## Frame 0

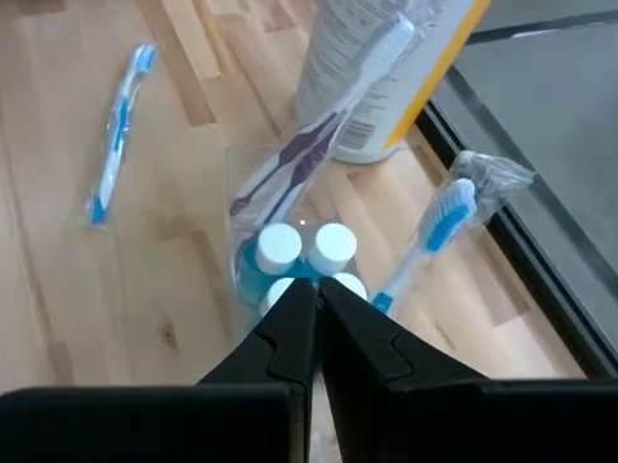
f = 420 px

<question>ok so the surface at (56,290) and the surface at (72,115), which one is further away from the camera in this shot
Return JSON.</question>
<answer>{"answer": "surface at (72,115)"}</answer>
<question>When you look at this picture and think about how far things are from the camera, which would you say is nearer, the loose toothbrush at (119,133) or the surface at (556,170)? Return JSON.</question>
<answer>{"answer": "loose toothbrush at (119,133)"}</answer>
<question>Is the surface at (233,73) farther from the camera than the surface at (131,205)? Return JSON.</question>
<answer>{"answer": true}</answer>
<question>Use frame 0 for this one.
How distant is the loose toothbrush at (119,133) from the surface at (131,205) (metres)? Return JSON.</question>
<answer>{"answer_m": 0.065}</answer>
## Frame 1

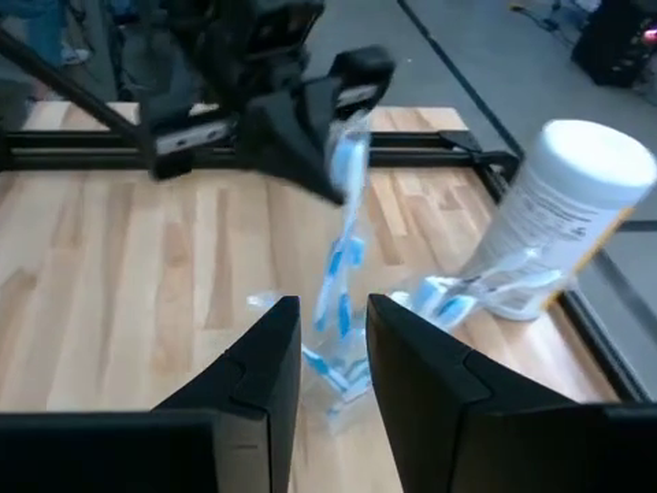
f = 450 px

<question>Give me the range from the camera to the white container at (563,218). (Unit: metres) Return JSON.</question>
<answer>{"answer_m": 0.436}</answer>
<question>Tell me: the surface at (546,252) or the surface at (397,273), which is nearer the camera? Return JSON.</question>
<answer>{"answer": "surface at (546,252)"}</answer>
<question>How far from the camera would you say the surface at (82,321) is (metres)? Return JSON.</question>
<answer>{"answer_m": 0.460}</answer>
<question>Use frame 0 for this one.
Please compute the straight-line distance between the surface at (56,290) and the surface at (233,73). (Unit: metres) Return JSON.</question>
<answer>{"answer_m": 0.245}</answer>
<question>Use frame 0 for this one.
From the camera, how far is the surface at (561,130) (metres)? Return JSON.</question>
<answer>{"answer_m": 1.803}</answer>
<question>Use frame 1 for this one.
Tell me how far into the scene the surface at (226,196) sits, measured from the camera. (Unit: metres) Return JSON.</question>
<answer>{"answer_m": 0.627}</answer>
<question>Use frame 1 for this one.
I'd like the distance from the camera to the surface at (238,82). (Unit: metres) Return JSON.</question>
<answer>{"answer_m": 0.272}</answer>
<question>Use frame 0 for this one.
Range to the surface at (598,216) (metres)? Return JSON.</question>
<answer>{"answer_m": 1.622}</answer>
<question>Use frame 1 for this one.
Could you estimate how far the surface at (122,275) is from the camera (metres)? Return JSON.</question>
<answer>{"answer_m": 0.508}</answer>
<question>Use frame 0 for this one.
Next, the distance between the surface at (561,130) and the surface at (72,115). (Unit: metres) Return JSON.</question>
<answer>{"answer_m": 1.956}</answer>
